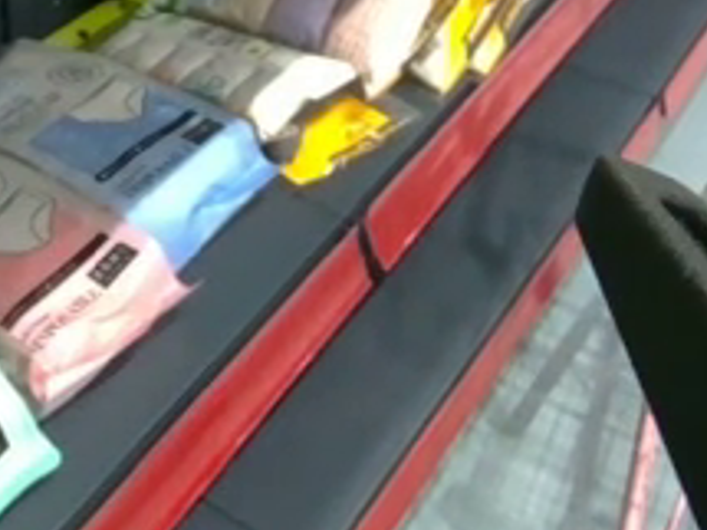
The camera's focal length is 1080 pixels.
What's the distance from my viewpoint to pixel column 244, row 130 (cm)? 66.7
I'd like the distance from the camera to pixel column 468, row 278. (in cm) 122.7
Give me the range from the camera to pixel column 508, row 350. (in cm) 118.5
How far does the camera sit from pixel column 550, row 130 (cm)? 142.9
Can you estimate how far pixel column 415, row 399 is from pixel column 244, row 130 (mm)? 498
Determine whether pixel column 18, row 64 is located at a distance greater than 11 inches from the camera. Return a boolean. True
